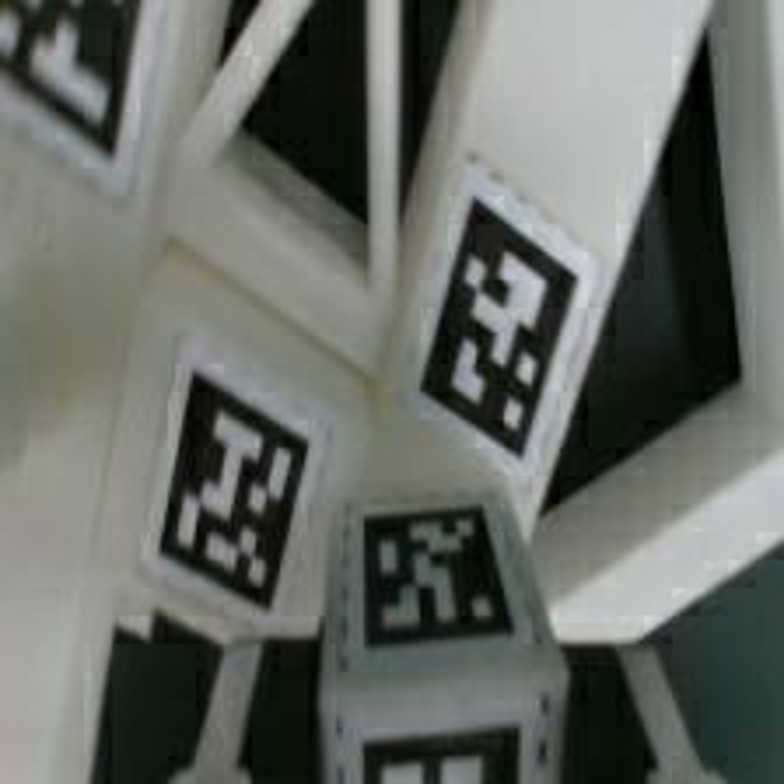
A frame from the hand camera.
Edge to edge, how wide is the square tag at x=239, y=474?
roughly 0.025 metres
